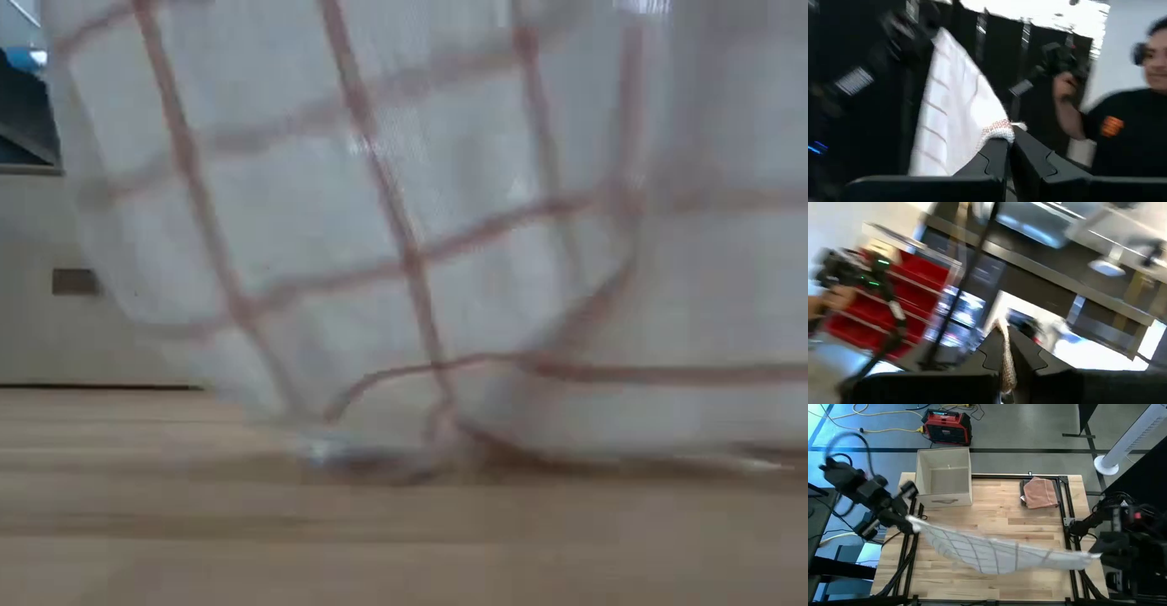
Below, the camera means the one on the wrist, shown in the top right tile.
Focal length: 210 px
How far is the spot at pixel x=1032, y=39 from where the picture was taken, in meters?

I'd say 1.356 m.

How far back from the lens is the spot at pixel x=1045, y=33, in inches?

I'd say 55.0 in.

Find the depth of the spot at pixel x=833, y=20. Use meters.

0.806 m.

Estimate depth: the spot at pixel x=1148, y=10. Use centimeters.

Maybe 207.4 cm.

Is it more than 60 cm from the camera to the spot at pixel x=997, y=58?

Yes.

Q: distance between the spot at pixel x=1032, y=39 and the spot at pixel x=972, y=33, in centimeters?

approx 43.1 cm

